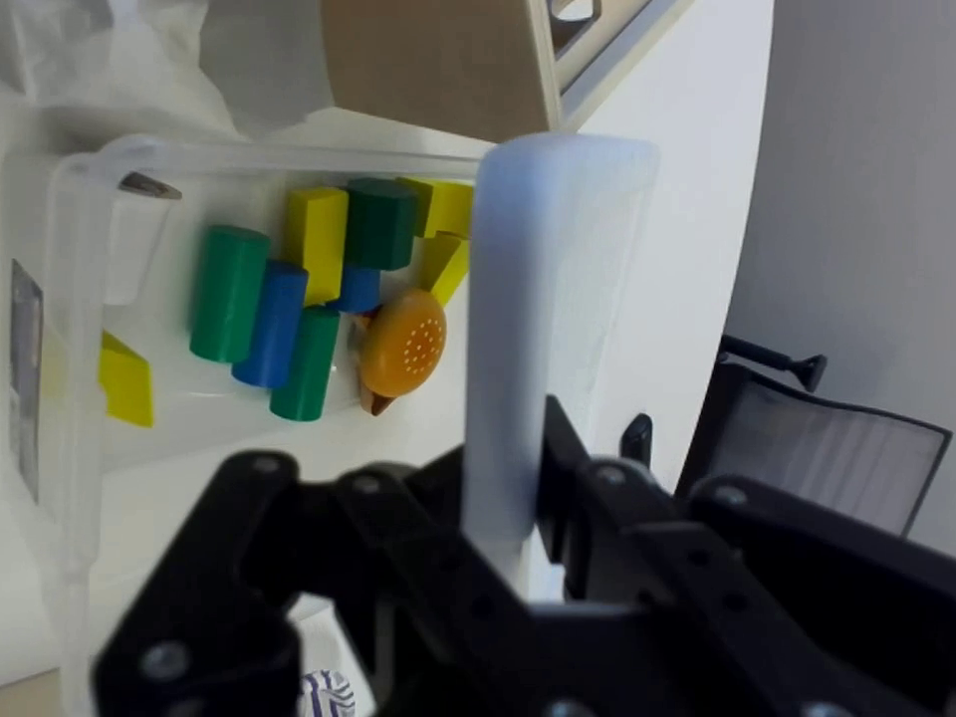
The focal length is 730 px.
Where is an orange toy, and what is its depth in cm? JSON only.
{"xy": [403, 343], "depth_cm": 46.6}
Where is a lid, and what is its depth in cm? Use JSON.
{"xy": [512, 318], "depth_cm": 13.1}
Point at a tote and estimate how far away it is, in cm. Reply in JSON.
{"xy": [82, 419], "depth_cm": 26.7}
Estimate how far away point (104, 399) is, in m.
0.28
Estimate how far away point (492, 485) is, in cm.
14.0
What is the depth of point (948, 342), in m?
2.40
